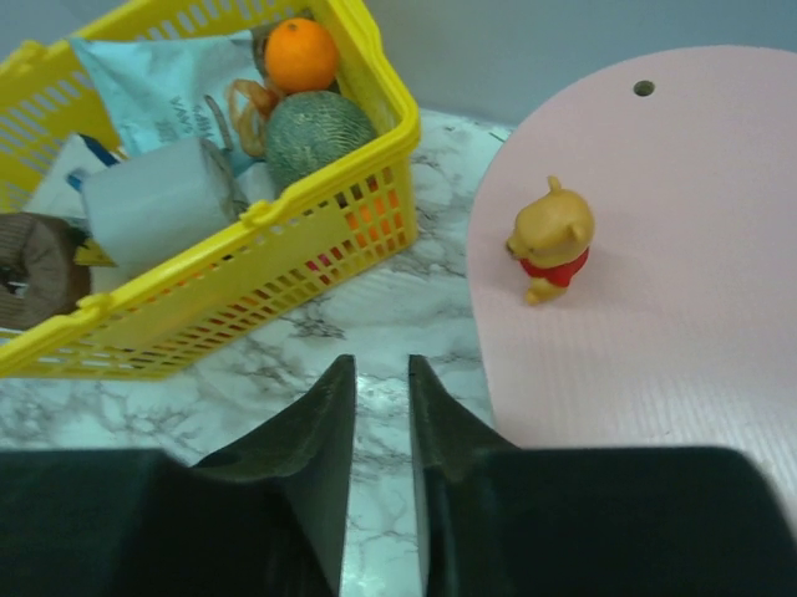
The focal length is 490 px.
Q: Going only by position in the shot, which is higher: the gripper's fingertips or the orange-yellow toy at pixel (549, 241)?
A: The orange-yellow toy at pixel (549, 241).
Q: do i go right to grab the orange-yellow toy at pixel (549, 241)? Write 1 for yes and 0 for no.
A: 1
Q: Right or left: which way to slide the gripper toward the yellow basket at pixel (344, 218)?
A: Left.
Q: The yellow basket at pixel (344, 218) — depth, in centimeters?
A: 46.0 centimeters.
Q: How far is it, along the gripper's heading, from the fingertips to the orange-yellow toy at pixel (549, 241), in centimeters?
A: 3.0 centimeters.
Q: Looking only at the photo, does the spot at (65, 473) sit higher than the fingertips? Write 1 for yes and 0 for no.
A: 0.
